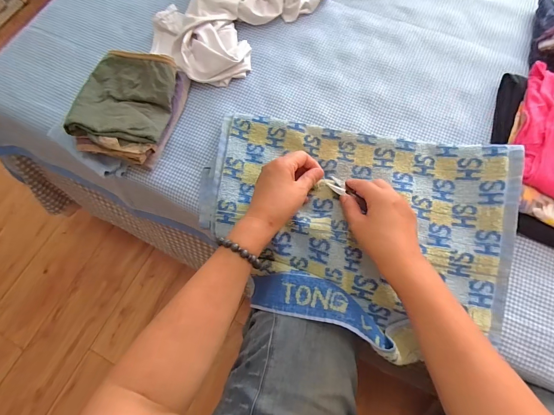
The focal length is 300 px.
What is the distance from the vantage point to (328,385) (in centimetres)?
35.7

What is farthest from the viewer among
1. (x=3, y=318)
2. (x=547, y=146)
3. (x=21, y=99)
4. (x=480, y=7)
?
(x=3, y=318)

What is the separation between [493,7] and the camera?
1.733 feet

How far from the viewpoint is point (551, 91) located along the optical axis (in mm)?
417

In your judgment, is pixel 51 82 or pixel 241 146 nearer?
pixel 241 146

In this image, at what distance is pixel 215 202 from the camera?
1.376ft

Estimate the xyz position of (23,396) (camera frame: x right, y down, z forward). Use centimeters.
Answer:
(-68.0, 50.7, 80.0)

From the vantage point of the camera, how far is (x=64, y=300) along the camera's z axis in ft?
2.88

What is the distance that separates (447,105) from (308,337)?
1.344 ft

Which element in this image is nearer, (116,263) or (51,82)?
(51,82)

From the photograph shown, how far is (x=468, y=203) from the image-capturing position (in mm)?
406

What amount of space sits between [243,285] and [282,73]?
36.0cm

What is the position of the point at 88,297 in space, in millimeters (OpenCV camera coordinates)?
(-559, 267, 883)

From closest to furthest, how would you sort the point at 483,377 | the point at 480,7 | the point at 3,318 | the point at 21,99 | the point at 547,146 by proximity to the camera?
the point at 483,377, the point at 547,146, the point at 21,99, the point at 480,7, the point at 3,318

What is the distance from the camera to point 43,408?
815mm

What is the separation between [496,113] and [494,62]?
100mm

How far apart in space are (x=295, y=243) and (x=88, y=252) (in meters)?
0.81

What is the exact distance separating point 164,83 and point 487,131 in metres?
0.49

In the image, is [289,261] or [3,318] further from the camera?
[3,318]

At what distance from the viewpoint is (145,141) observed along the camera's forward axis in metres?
0.41

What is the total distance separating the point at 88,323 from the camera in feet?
2.83

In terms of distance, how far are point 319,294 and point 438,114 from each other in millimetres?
340

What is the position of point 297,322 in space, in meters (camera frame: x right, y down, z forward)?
(0.025, 0.143, 0.372)
